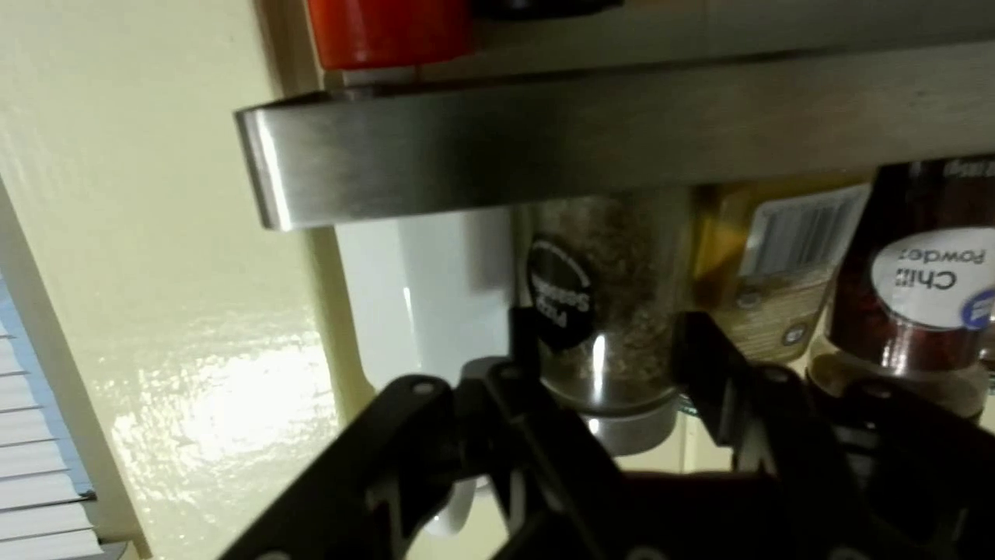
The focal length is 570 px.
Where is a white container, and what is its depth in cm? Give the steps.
Location: (436, 295)
Opposite edges: (352, 310), (514, 292)
Span in the image = √((514 - 352)² + (310 - 292)²) = 163 px
Physical span ≈ 4.8 cm
Distance = focal length × physical span / span in the image = 570 × 4.8 / 163 = 16.8 cm
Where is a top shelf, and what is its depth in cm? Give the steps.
Location: (623, 137)
Opposite edges: (614, 75), (626, 189)
Span in the image = √((626 - 614)² + (189 - 75)²) = 115 px
Physical span ≈ 2.3 cm
Distance = focal length × physical span / span in the image = 570 × 2.3 / 115 = 11.4 cm
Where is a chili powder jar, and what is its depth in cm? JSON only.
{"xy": [917, 280], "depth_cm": 15.9}
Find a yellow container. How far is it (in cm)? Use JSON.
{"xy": [777, 264], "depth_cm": 15.7}
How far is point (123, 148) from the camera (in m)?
0.170
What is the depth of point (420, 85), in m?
0.122
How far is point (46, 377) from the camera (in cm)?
30.5
